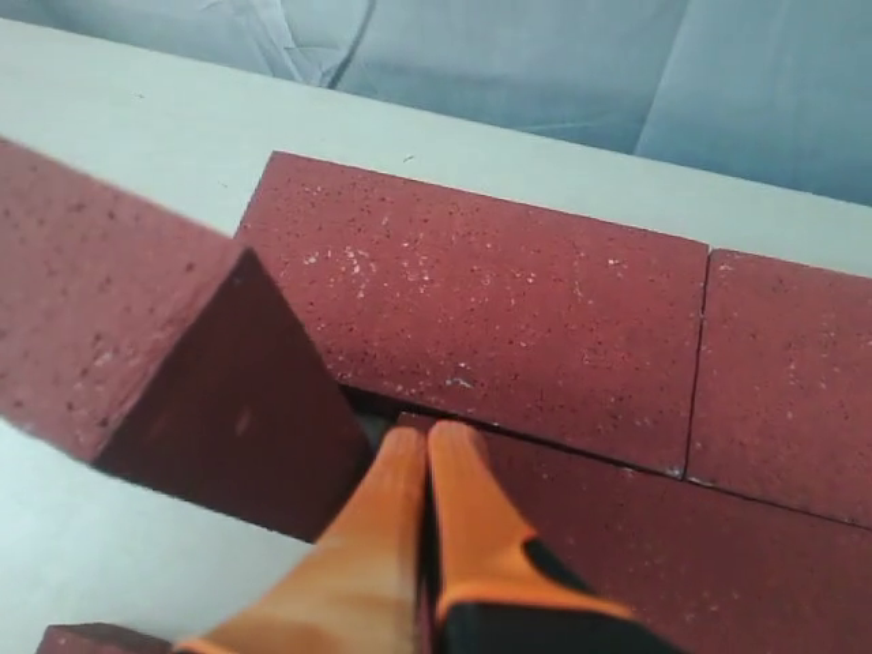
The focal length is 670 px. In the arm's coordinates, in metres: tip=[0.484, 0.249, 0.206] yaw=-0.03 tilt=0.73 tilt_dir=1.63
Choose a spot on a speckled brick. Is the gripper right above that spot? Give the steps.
Speckled brick: pixel (782, 416)
Where the gripper would land: (454, 524)
Gap right in the picture: about 0.147 m
Gap up in the picture: about 0.048 m
Picture right, in the arm's axes = (cos(yaw), sin(yaw)) = (cos(-0.03), sin(-0.03)) = (1.000, -0.030)
Picture up, in the arm's axes = (-sin(yaw), cos(yaw)) = (0.030, 1.000)
Move = gap right * picture right + gap up * picture up = 0.147 * (1.000, -0.030) + 0.048 * (0.030, 1.000) = (0.148, 0.044) m
Goal = tip + move = (0.484, 0.249) + (0.148, 0.044) = (0.632, 0.293) m
Length of the move = sqrt(0.148^2 + 0.044^2) = 0.154 m
Lined up (within 0.02 m)? 0.154 >= 0.02, so no
